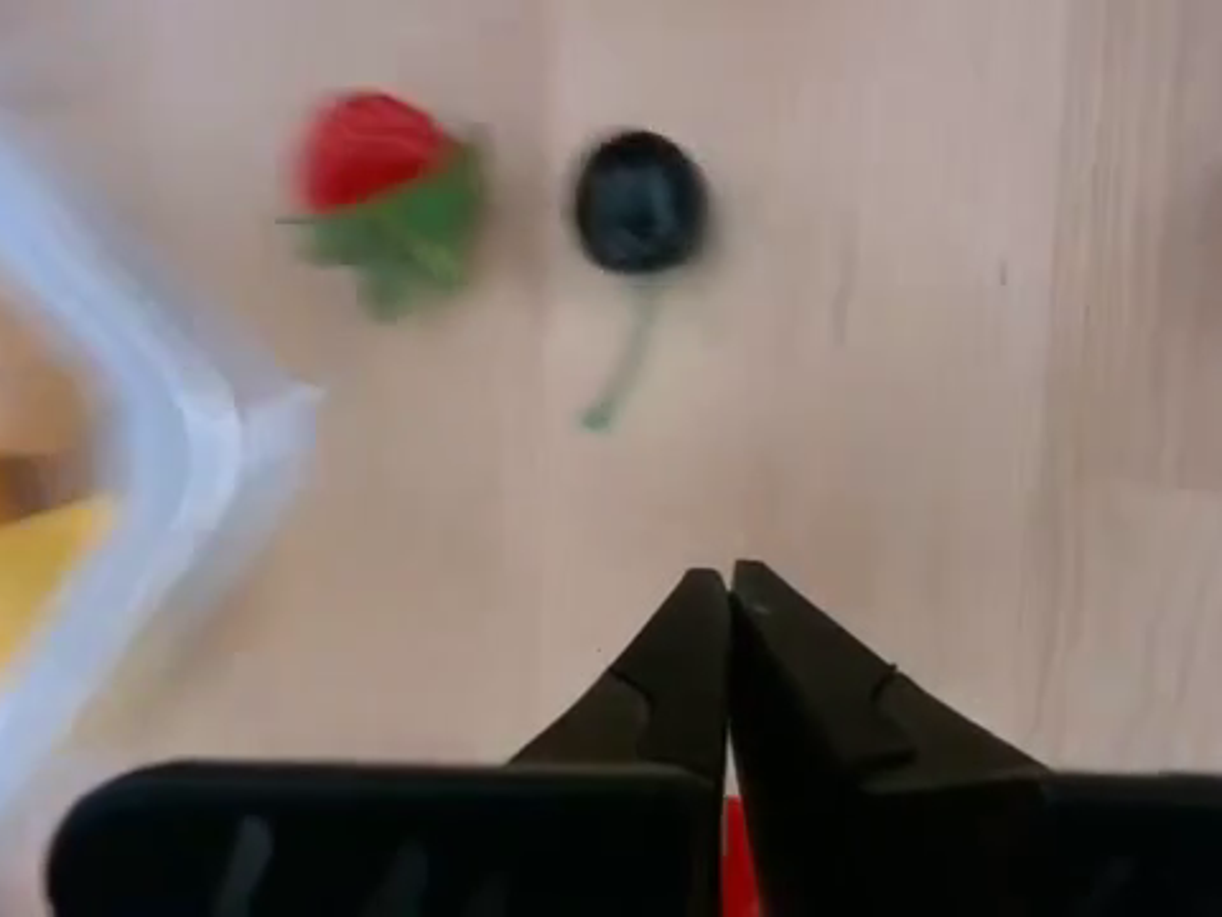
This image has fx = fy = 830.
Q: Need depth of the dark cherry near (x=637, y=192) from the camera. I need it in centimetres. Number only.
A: 14.0
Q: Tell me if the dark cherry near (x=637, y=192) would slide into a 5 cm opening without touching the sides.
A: yes
